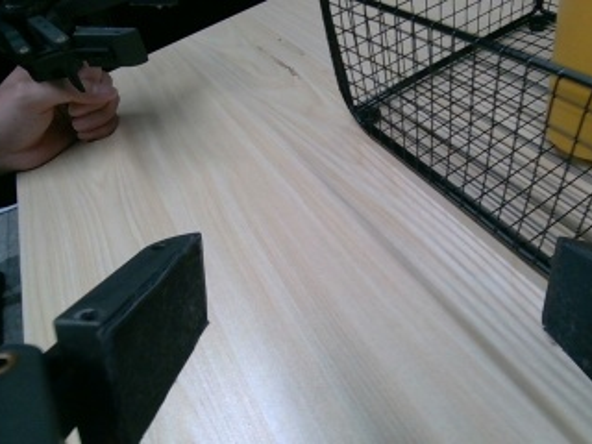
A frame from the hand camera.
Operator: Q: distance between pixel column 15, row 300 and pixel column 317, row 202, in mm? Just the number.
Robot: 1369
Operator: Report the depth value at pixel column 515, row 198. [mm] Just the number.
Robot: 224
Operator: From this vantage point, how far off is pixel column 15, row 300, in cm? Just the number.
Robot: 130
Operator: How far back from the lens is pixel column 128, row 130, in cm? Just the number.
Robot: 39
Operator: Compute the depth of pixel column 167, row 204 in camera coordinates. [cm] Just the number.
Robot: 31
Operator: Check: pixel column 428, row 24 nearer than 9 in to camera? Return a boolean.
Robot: true
